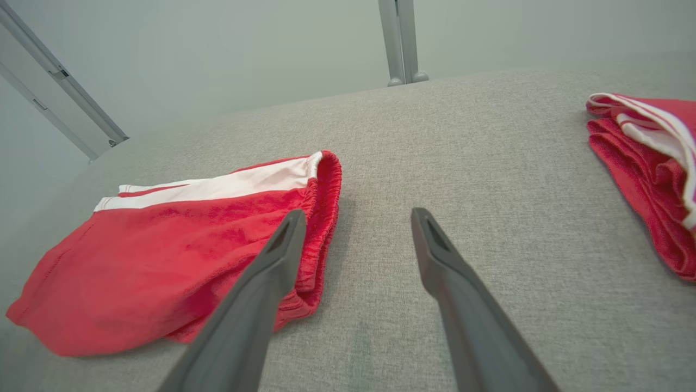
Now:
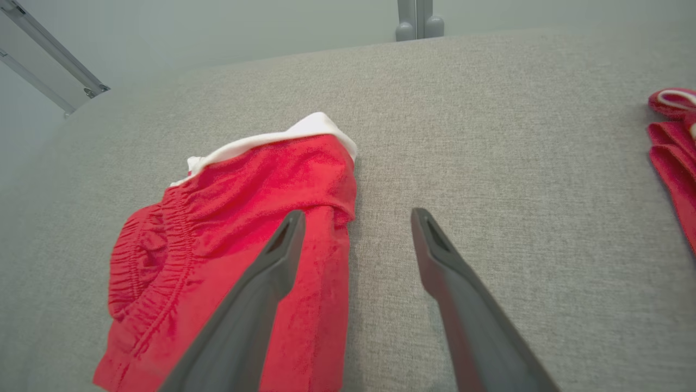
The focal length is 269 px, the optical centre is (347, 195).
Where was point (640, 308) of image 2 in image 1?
[592, 250]
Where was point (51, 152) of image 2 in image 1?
[84, 182]
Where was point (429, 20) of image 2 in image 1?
[416, 76]
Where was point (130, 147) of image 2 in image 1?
[159, 172]
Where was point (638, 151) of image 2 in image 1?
[580, 141]
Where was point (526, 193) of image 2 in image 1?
[491, 177]
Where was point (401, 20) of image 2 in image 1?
[392, 77]
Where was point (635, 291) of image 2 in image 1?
[586, 237]
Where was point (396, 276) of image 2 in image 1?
[389, 244]
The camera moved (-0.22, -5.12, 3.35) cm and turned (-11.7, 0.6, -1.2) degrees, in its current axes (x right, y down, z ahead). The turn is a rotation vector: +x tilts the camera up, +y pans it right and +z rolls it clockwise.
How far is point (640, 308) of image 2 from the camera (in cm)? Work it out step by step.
In image 1: (592, 250)
Lens distortion: too large to triangulate
Estimated depth ~ 12.1 cm
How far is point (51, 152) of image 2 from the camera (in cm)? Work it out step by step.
In image 1: (84, 182)
Lens distortion: too large to triangulate
Estimated depth ~ 36.2 cm
